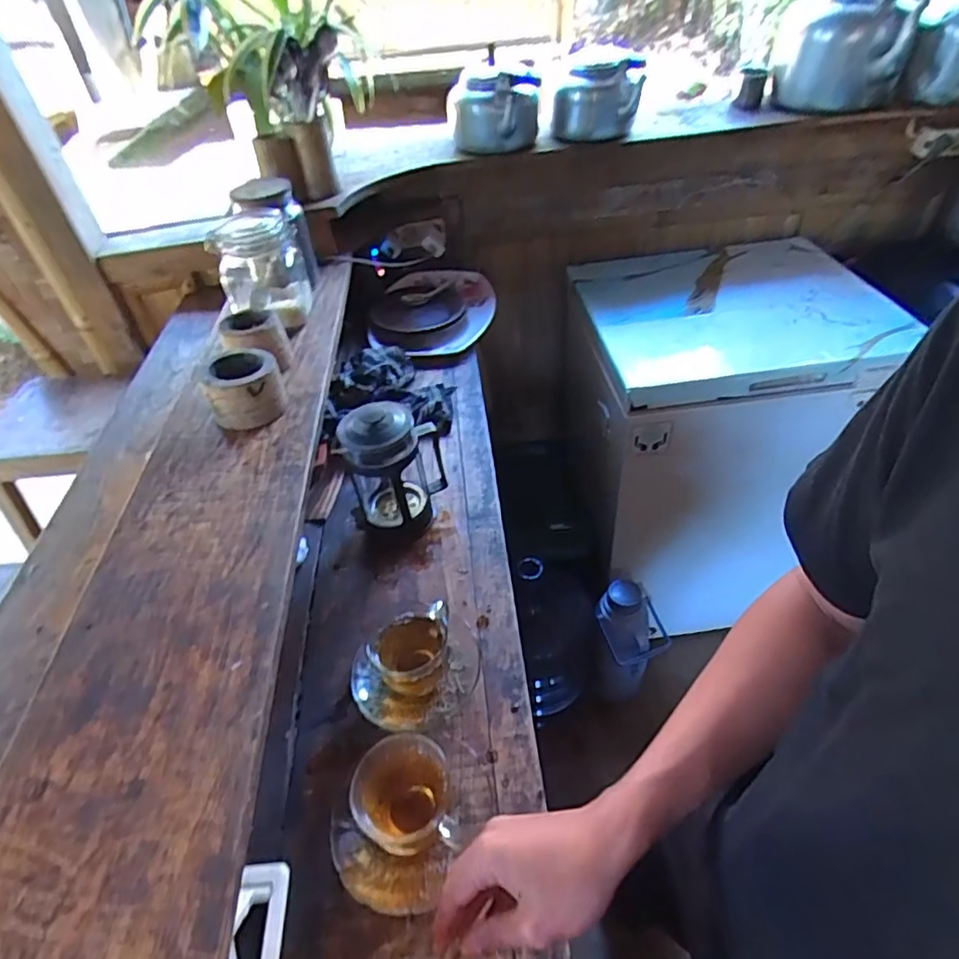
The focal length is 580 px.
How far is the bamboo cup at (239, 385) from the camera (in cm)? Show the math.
Edge pixels: (203, 390), (285, 390)
Physical size ≈ 10.2 cm
Size in pixels = 285 - 203 = 82 px
Distance from the camera = focal length × physical size / size in pixels = 580 × 10.2 / 82 = 72.1 cm
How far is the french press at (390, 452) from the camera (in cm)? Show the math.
Edge pixels: (390, 400), (390, 535)
Physical size ≈ 16.8 cm
Size in pixels = 535 - 400 = 135 px
Distance from the camera = focal length × physical size / size in pixels = 580 × 16.8 / 135 = 72.2 cm
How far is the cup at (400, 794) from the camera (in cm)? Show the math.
Edge pixels: (400, 733), (400, 856)
Physical size ≈ 10.3 cm
Size in pixels = 856 - 733 = 123 px
Distance from the camera = focal length × physical size / size in pixels = 580 × 10.3 / 123 = 48.6 cm
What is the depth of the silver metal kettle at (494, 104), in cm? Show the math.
Edge pixels: (446, 109), (539, 109)
Physical size ≈ 17.6 cm
Size in pixels = 539 - 446 = 93 px
Distance from the camera = focal length × physical size / size in pixels = 580 × 17.6 / 93 = 109.8 cm
